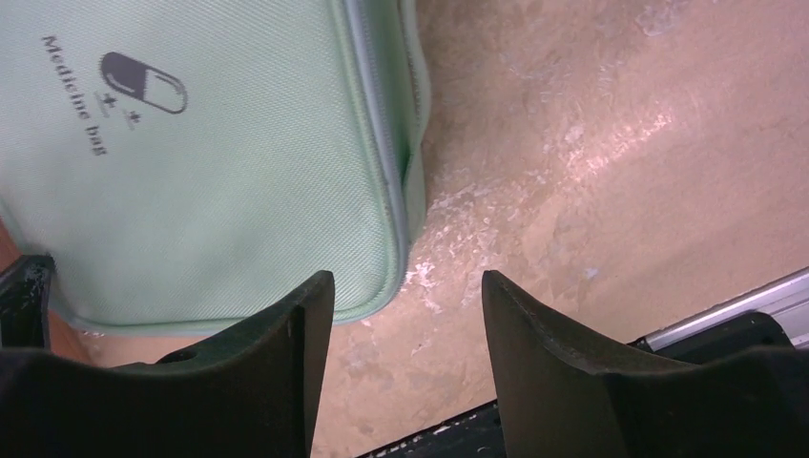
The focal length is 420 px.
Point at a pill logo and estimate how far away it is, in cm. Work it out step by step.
Location: (141, 81)
Opposite edges: (100, 64), (186, 100)
Span in the image = √((186 − 100)² + (100 − 64)²) = 93 px
Real span ≈ 4.1 cm
Distance = focal length × real span ÷ span in the image = 420 × 4.1 ÷ 93 = 18.5 cm
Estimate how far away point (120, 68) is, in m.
0.175
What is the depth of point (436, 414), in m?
0.344
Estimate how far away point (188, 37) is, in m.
0.163
